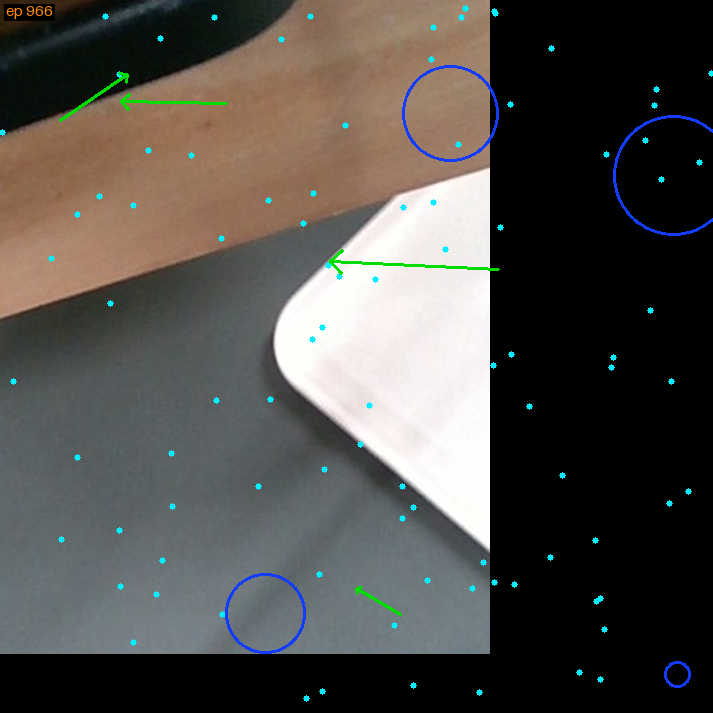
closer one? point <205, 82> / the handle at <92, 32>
handle at <92, 32>
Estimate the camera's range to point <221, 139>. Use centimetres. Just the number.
19.0
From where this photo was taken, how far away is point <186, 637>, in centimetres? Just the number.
32.1
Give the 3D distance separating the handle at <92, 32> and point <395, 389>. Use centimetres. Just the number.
26.9
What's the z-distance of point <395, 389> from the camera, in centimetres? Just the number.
35.2
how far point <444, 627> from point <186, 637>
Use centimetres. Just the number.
11.0
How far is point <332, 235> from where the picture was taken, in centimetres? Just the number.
39.9
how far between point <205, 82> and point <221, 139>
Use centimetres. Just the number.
1.9
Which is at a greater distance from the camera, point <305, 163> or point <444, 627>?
point <444, 627>
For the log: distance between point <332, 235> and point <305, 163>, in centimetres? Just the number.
19.4
